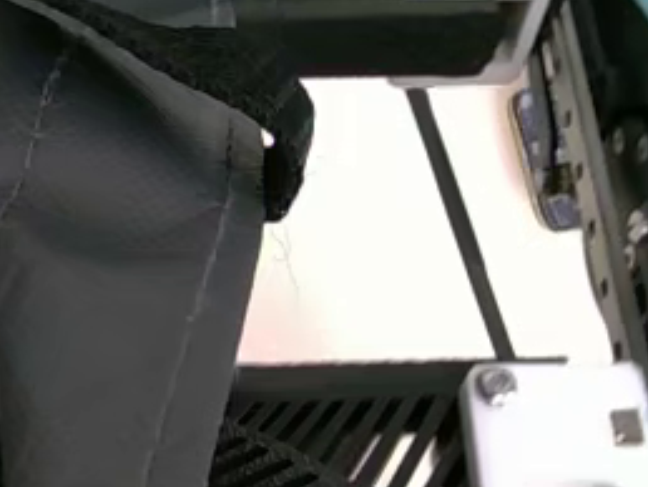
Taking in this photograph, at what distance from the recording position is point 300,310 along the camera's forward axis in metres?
0.478

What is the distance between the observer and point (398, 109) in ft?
1.877

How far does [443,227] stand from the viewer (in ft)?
1.874

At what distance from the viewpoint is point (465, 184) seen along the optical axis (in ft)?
1.957

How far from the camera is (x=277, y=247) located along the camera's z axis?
0.481 metres

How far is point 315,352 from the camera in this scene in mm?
478

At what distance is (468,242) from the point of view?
0.584 metres
